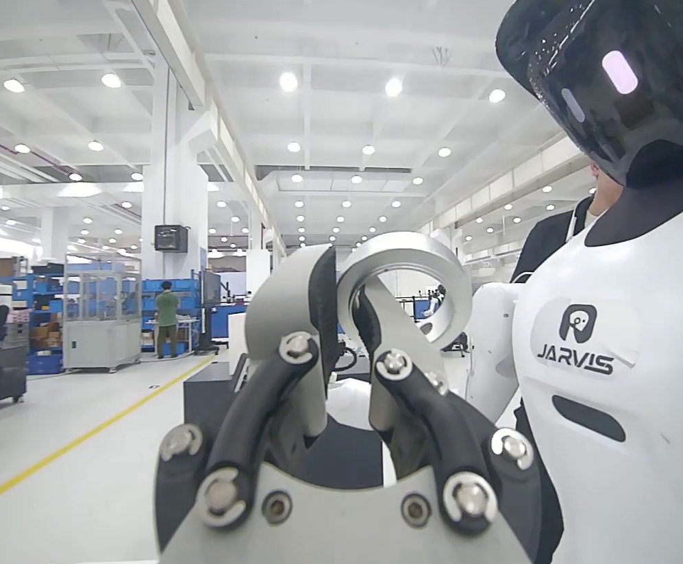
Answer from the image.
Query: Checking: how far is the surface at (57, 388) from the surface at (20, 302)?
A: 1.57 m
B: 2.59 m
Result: B
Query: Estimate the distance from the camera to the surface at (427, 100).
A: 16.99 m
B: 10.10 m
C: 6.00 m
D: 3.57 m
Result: C
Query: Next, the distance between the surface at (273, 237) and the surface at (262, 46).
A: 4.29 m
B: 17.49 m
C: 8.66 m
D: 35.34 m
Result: A
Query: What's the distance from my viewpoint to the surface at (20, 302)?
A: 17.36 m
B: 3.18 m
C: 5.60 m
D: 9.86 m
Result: C
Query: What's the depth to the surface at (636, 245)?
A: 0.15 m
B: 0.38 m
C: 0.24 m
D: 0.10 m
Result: C
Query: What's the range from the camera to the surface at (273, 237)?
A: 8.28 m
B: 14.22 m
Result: A
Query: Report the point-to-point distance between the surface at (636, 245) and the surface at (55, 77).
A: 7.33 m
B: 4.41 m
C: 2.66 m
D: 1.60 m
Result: A
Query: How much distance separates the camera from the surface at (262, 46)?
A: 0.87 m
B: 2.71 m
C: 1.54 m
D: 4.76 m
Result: D
